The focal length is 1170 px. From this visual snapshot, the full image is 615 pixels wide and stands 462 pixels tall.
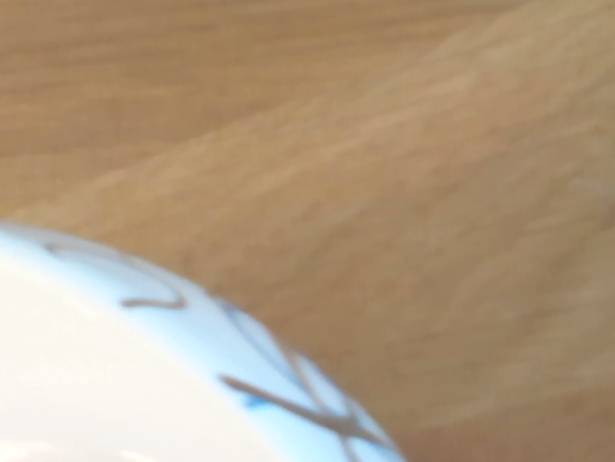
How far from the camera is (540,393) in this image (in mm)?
157

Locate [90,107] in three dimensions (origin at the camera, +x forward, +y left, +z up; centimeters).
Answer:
(18.1, 3.4, 1.9)

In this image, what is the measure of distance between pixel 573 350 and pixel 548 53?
3.9 centimetres

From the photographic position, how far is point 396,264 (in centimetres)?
16.4

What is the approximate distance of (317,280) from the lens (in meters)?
0.17

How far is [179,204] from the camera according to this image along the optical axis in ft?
0.58

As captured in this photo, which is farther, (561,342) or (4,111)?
(4,111)

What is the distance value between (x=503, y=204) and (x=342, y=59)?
0.03 metres

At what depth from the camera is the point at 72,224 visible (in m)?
0.18

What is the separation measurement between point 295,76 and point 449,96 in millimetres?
23

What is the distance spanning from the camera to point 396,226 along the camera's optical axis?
164 mm

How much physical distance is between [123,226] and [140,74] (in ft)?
0.08

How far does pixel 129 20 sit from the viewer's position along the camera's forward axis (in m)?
0.18

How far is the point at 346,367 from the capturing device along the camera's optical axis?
16.6 cm

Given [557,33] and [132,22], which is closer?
[557,33]

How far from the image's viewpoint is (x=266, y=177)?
171 millimetres

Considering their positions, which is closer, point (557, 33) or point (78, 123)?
point (557, 33)

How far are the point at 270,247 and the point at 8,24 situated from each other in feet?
0.19

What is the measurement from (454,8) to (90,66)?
57 mm

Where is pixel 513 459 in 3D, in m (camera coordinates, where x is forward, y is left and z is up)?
(0.158, -0.027, -0.030)

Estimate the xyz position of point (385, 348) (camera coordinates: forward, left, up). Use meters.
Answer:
(0.164, -0.011, -0.016)
